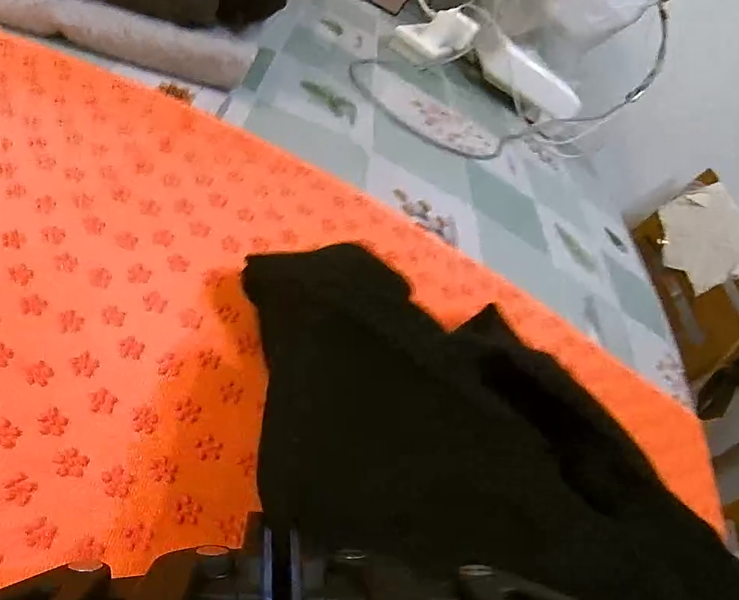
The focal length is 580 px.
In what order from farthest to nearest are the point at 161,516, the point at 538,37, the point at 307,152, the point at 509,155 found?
the point at 538,37
the point at 509,155
the point at 307,152
the point at 161,516

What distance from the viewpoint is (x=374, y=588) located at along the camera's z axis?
0.086 metres

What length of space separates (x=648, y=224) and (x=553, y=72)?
58.1 centimetres

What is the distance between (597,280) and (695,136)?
2.824ft

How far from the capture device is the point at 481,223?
1.576 ft

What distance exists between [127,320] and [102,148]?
12.2 centimetres

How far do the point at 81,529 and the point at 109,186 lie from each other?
0.589 ft

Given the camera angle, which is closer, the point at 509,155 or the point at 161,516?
the point at 161,516

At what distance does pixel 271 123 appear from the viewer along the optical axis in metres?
0.403

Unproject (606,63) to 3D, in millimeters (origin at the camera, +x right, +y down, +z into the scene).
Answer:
(497, -495, 1057)

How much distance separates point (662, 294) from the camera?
1.122 meters

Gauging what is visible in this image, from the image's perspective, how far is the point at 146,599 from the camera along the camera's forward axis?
7.4cm

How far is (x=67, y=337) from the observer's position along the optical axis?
8.28 inches

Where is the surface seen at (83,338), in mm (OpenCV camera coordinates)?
(-115, 13, 214)

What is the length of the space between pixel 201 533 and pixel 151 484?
0.085 ft

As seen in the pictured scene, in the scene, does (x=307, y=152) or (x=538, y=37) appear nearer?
(x=307, y=152)

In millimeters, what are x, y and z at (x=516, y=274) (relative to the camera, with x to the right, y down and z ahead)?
(118, -22, 457)

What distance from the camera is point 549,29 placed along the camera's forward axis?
0.703 metres

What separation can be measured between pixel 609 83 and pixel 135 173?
1088 mm

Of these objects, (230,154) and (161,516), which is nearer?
(161,516)

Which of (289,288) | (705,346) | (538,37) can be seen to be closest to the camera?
(289,288)

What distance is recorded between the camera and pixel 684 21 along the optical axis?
96.2cm

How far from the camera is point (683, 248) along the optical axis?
111.3 cm
